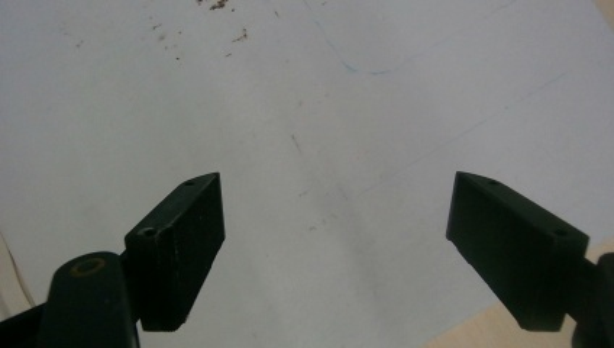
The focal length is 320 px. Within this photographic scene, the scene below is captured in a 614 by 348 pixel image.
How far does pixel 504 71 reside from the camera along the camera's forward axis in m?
0.249

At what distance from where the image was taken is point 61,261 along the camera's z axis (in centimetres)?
24.4

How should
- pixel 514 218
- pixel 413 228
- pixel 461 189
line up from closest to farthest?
pixel 514 218 → pixel 461 189 → pixel 413 228

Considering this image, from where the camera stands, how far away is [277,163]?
24.6 centimetres

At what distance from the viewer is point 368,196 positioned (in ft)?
0.799

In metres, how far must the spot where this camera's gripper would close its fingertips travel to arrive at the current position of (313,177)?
0.133

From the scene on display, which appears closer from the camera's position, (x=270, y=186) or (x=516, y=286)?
(x=516, y=286)

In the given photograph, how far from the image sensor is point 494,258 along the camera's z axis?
8.2 centimetres

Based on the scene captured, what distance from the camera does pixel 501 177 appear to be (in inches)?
9.57

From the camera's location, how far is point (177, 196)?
0.085 meters

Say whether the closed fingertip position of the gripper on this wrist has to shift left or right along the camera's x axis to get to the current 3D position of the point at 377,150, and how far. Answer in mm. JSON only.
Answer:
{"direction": "right", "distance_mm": 46}

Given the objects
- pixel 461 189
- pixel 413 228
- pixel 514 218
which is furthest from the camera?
pixel 413 228

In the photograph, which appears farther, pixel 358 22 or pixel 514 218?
pixel 358 22

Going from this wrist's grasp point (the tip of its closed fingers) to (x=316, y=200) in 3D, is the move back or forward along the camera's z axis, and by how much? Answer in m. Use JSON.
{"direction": "forward", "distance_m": 0.131}

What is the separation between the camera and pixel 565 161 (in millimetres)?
243

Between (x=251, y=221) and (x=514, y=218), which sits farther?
(x=251, y=221)

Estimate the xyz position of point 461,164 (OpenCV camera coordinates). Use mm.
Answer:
(120, -7, 244)

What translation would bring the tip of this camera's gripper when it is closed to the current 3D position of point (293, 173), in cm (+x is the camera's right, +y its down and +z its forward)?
(-1.9, -0.7, 13.3)

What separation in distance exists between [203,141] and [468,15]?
23.6 cm

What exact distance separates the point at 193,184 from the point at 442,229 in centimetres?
20.6

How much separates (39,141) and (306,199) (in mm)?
219

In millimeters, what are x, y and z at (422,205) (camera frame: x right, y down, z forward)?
(89, 24, 242)

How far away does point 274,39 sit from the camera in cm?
25.3

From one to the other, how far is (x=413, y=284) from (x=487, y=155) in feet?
0.378

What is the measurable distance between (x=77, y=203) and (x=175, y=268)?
0.761 feet

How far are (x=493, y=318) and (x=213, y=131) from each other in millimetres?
257

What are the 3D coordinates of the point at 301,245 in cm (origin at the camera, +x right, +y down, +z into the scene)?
(-0.3, 5.5, 24.2)
